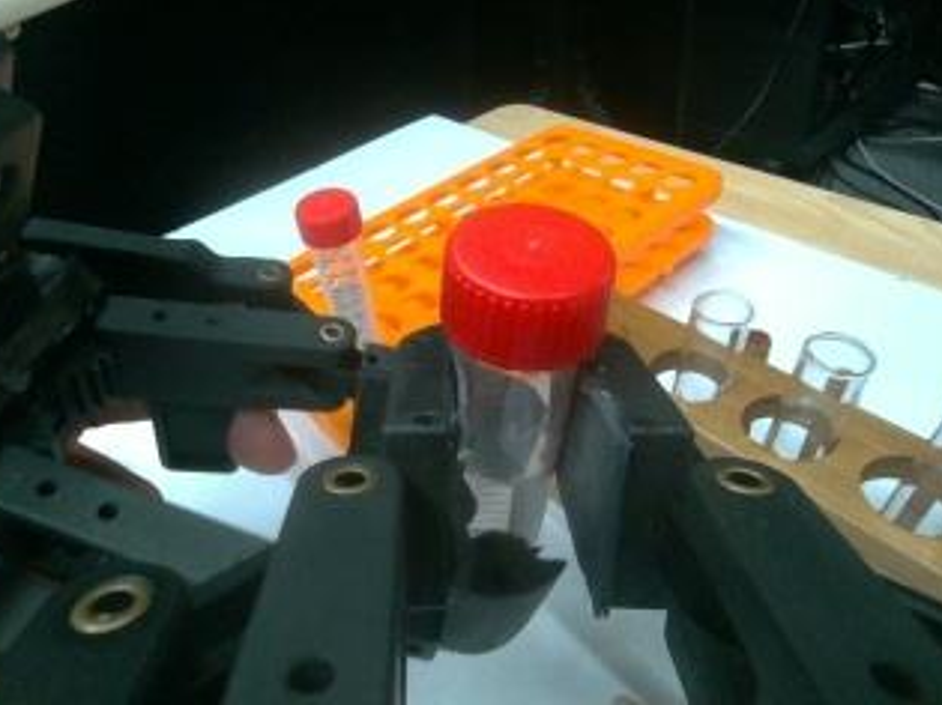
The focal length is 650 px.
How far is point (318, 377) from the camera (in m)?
0.138
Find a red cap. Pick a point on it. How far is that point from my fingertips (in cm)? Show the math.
Where the fingertips would meet: at (496, 383), depth ~ 11.2 cm
Red cap: at (530, 264), depth ~ 6.8 cm
Forward = object depth - fingertip depth = 6.8 - 11.2 = -4.4 cm
Right of the fingertips ~ 0.0 cm
Down from the fingertips ~ -1.5 cm
Distance = sqrt(forward**2 + right**2 + down**2) = sqrt((-4.4)**2 + 0.0**2 + (-1.5)**2) = 4.6 cm
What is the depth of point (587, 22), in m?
1.510
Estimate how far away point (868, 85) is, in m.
1.576
